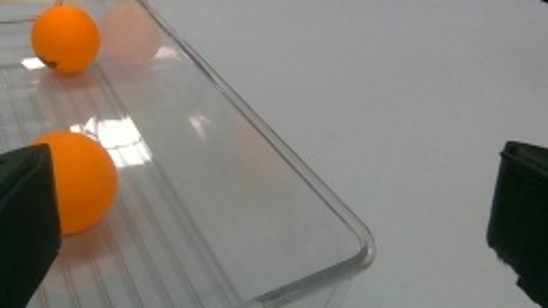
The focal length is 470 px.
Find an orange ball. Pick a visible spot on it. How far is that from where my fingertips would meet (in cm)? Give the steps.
Where the fingertips would meet: at (266, 163), depth ≈ 11.4 cm
Orange ball: at (80, 159), depth ≈ 17.6 cm
Forward = object depth − fingertip depth = 17.6 − 11.4 = 6.2 cm
Right of the fingertips ≈ -6.5 cm
Down from the fingertips ≈ 0.3 cm
Total distance = √(forward² + right² + down²) = √(6.2² + (-6.5)² + 0.3²) = 9.0 cm
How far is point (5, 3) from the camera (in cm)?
37.0
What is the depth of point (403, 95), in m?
0.337
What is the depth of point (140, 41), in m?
0.232
